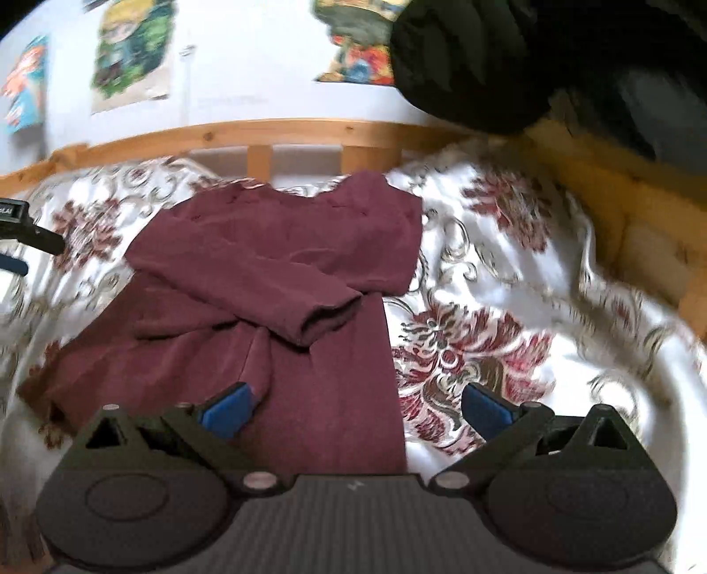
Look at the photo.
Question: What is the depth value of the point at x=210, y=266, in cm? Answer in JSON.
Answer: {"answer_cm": 34.2}

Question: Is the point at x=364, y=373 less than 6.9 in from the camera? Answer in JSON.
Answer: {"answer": false}

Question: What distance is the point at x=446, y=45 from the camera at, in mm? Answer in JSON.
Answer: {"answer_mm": 296}

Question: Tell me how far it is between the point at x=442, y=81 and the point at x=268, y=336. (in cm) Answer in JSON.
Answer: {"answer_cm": 36.0}

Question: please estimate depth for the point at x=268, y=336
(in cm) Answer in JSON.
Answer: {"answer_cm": 27.4}

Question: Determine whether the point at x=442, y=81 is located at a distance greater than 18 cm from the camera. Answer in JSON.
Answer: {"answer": true}

